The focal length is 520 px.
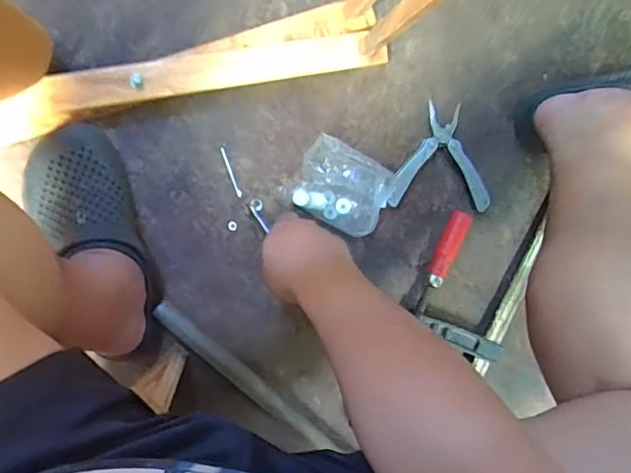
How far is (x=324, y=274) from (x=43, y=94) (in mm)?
404

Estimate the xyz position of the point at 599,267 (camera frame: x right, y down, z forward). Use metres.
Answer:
(0.268, 0.030, 0.489)

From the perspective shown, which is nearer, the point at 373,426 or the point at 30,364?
the point at 30,364

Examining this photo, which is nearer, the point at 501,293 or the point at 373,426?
the point at 373,426

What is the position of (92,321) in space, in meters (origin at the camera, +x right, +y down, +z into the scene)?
(-0.212, 0.081, 0.493)

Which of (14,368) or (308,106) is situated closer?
(14,368)

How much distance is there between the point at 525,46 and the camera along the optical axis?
0.704m

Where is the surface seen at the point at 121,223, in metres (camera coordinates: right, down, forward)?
(-0.222, -0.014, 0.591)

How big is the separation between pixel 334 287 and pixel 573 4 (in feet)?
1.803

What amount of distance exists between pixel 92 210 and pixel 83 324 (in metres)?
0.157

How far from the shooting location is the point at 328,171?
2.120 feet

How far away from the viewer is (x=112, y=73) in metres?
0.603

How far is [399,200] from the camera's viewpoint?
675mm

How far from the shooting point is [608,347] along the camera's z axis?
1.503ft

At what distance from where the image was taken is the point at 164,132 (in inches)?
25.56

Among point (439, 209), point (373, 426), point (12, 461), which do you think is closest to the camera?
point (12, 461)

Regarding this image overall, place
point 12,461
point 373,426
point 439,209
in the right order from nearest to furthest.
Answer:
point 12,461
point 373,426
point 439,209

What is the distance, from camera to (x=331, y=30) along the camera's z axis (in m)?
0.649

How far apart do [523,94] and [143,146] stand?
0.507m

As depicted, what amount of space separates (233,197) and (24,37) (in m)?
0.278

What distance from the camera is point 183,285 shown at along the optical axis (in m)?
0.661

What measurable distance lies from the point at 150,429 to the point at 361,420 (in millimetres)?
151

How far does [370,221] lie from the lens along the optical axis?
2.217ft
